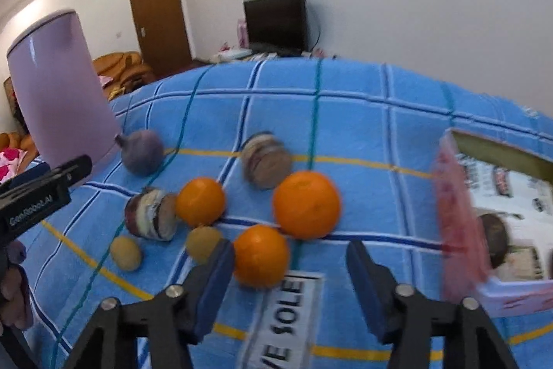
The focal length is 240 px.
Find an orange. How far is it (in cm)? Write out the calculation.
Location: (306, 201)
Edges: (272, 205), (341, 205)
Apparent size = 341 - 272 = 69 px
Actual size: about 4.4 cm
Depth = focal length * actual size / apparent size = 240 * 4.4 / 69 = 15.3 cm
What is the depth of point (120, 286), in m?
0.131
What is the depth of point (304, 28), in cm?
136.7
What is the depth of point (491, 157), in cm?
17.6
